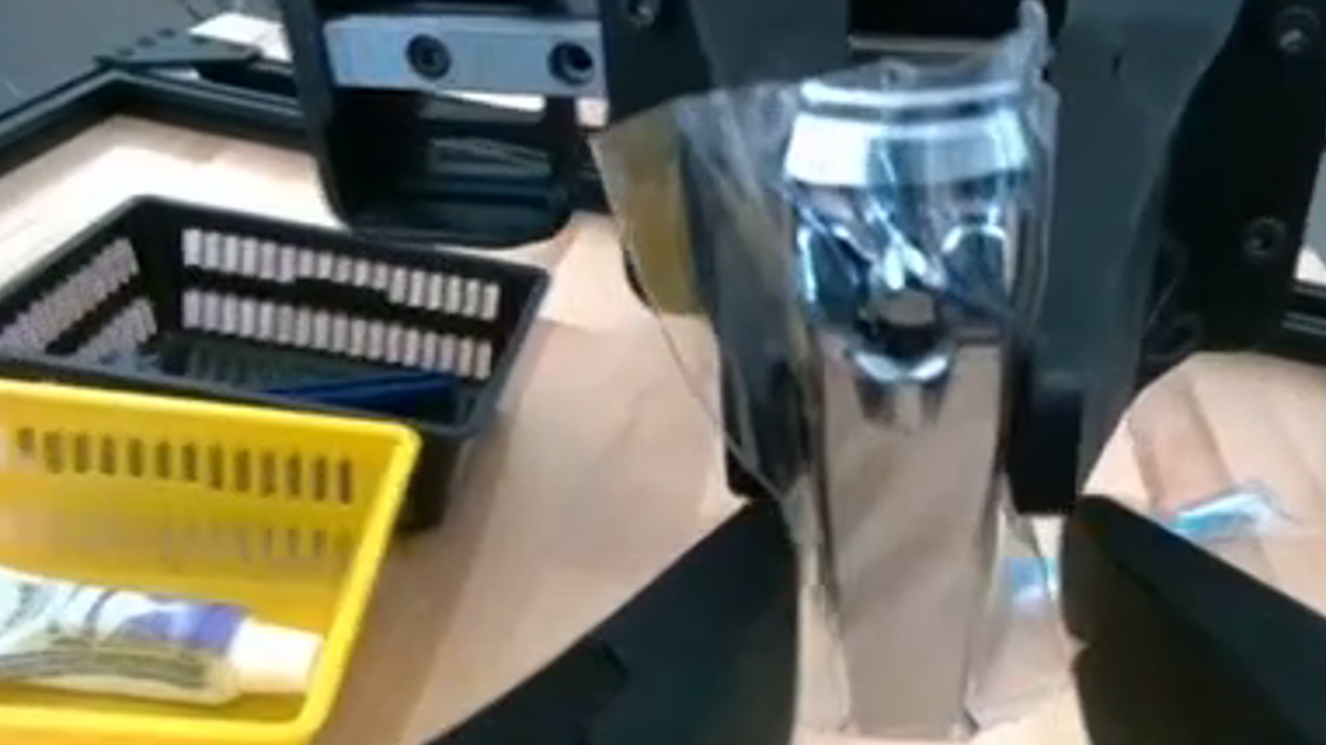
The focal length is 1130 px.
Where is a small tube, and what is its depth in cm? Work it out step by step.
Pixel: (26, 628)
Edge pixels: (96, 690), (107, 589)
Span in pixels = sqrt((107 - 96)^2 + (690 - 589)^2) = 102 px
Real span ≈ 2.5 cm
Distance = focal length * real span / span in pixels = 1130 * 2.5 / 102 = 27.7 cm
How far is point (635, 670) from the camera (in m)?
0.070
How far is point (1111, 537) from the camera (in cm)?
9.3
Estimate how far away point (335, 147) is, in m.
0.167
